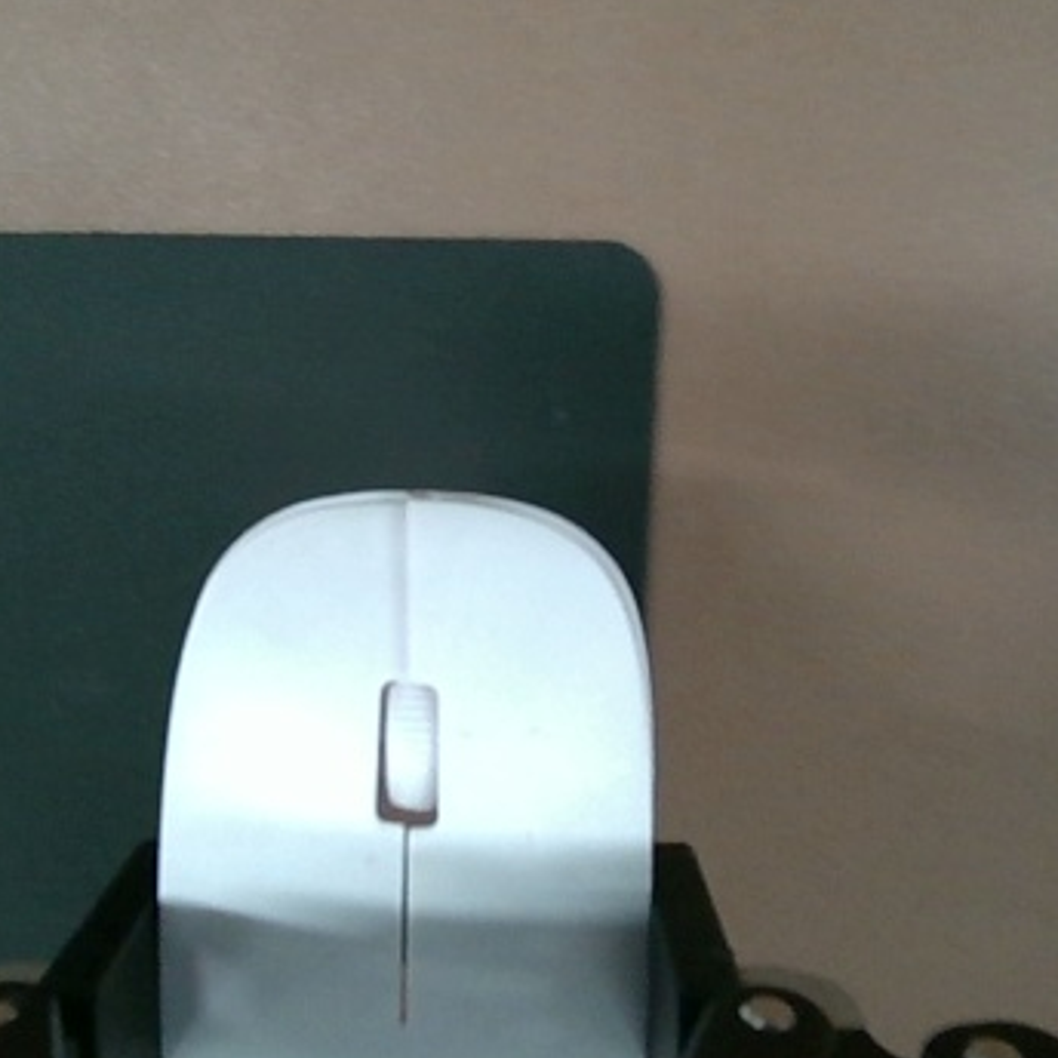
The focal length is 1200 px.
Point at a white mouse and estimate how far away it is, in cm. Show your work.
Position in the image: (410, 761)
Edge pixels: (161, 853), (650, 853)
Apparent size = 650 - 161 = 489 px
Physical size ~ 5.5 cm
Depth = focal length * physical size / apparent size = 1200 * 5.5 / 489 = 13.5 cm
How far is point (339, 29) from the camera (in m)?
0.219
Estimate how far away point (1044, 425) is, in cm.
22.4
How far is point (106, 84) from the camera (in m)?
0.223
